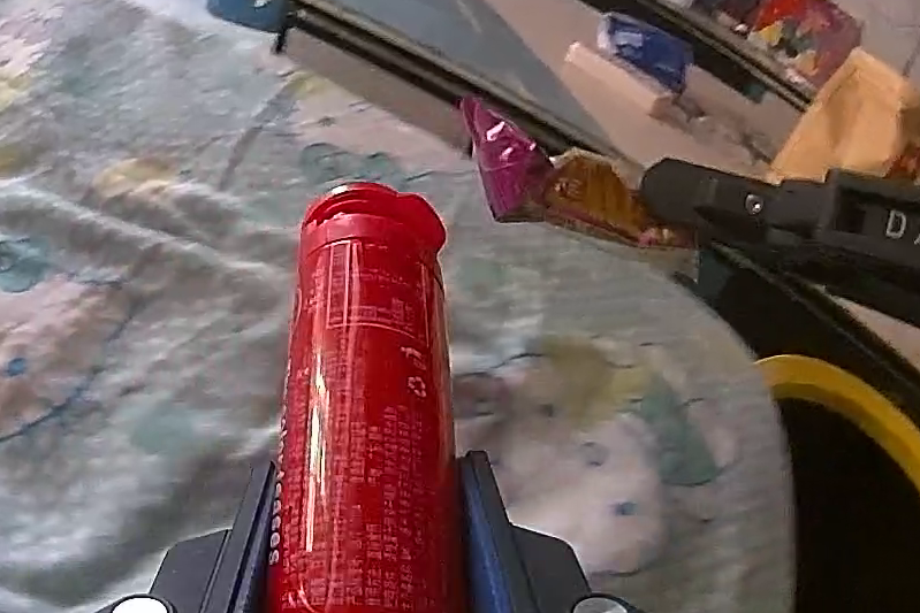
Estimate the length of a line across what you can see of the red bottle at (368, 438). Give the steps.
Real span ~ 2.6 cm
Edges: (282, 438), (453, 438)
Apparent span = 453 - 282 = 171 px
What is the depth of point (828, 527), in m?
0.425
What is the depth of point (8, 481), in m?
0.143
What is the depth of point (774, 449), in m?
0.240
